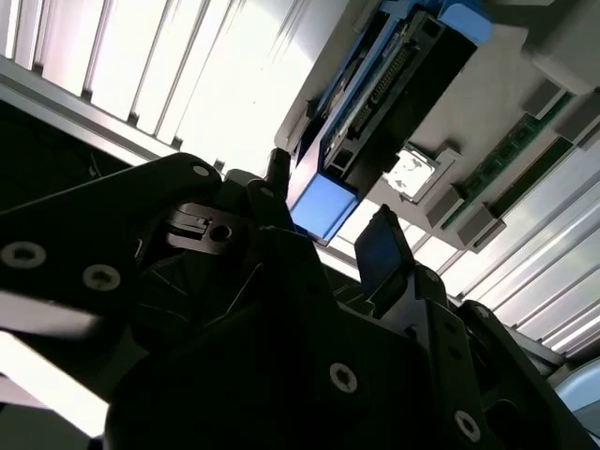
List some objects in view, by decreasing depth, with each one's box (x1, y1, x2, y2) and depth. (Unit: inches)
green RAM module: [489, 138, 573, 217], 11.1 in
green RAM module: [442, 93, 573, 230], 10.5 in

